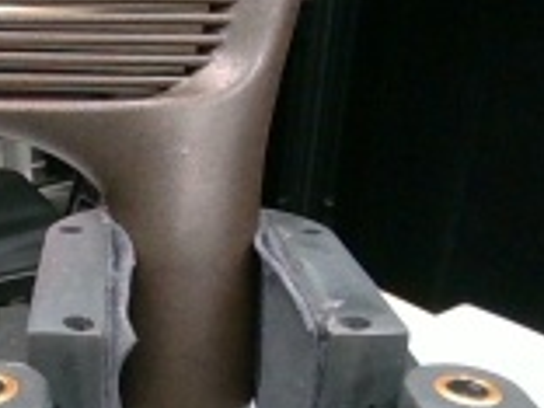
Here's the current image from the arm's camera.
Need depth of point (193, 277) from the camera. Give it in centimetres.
9.8 centimetres
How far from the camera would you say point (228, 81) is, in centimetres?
9.9 centimetres
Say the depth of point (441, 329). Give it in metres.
0.549 metres
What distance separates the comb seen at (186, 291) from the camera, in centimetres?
9.8 centimetres
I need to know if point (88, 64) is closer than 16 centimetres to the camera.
yes
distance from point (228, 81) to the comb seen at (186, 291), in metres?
0.027 metres
